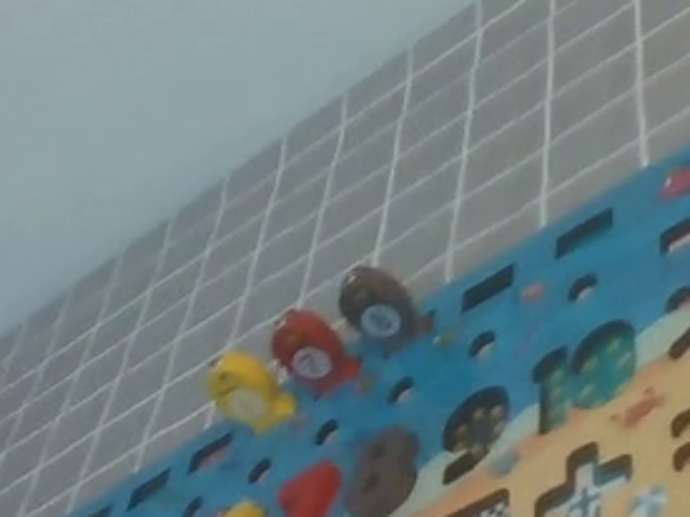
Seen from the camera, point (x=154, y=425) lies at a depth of 73.2cm.
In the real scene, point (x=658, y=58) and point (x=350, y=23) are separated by 25.2cm, point to point.
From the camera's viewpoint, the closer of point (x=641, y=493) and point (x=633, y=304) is point (x=641, y=493).
